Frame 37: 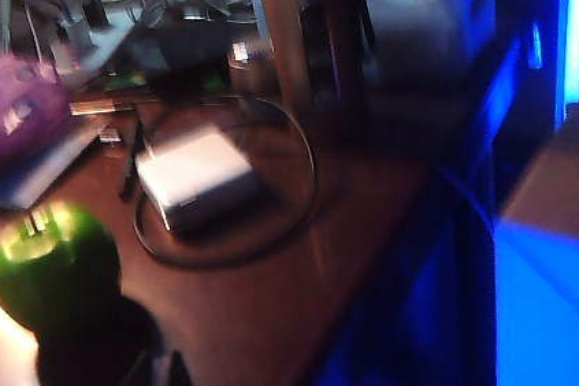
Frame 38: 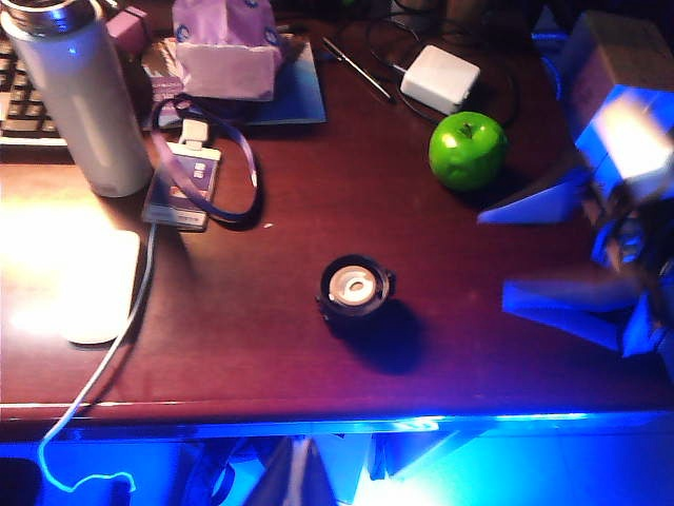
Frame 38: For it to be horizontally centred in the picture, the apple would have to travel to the left.
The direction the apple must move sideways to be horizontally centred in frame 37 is right.
